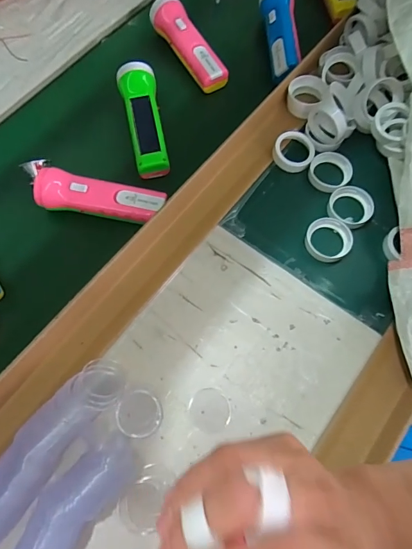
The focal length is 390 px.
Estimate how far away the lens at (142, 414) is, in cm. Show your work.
Endpoints: (139, 389), (139, 438)
True size ~ 5.1 cm
Size in the image = 438 - 389 = 49 px
Distance from the camera = focal length * true size / size in the image = 390 * 5.1 / 49 = 40.6 cm
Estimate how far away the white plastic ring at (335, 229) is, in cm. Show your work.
Endpoints: (304, 240), (353, 240)
True size ~ 6.0 cm
Size in the image = 353 - 304 = 49 px
Distance from the camera = focal length * true size / size in the image = 390 * 6.0 / 49 = 47.8 cm
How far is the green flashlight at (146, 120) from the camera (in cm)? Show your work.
Endpoints: (131, 62), (159, 177)
True size ~ 16.2 cm
Size in the image = sqrt((159 - 131)**2 + (177 - 62)**2) = 118 px
Distance from the camera = focal length * true size / size in the image = 390 * 16.2 / 118 = 53.5 cm
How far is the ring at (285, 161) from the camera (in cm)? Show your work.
Endpoints: (272, 152), (315, 152)
True size ~ 5.7 cm
Size in the image = 315 - 272 = 43 px
Distance from the camera = focal length * true size / size in the image = 390 * 5.7 / 43 = 51.7 cm
